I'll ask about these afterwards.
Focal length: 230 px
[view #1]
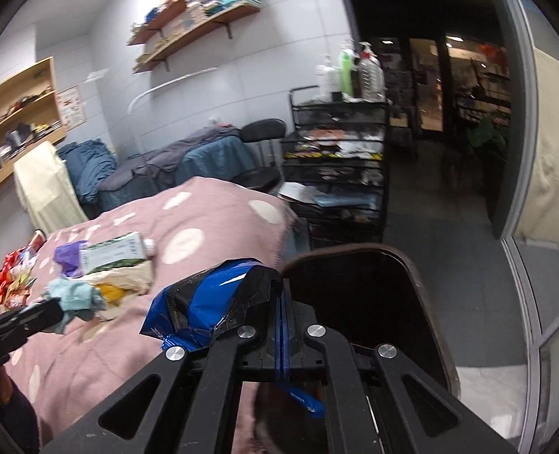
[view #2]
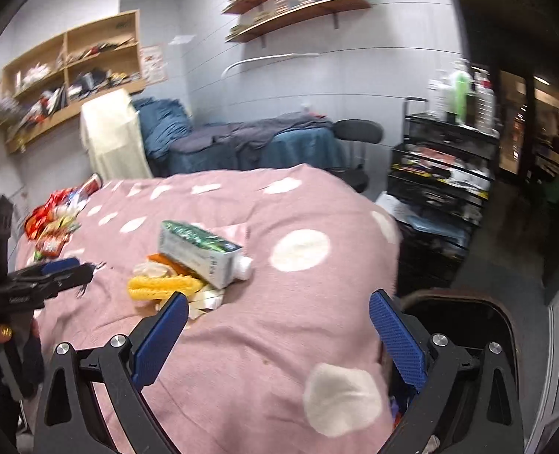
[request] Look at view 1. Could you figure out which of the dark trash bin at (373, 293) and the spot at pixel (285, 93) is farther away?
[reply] spot at pixel (285, 93)
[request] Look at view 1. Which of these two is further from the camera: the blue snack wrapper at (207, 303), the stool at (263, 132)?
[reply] stool
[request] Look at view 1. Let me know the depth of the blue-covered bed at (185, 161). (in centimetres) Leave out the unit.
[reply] 101.4
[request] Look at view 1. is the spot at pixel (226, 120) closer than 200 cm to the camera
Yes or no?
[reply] Yes.
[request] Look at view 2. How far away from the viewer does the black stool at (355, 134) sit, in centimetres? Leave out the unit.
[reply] 116.6
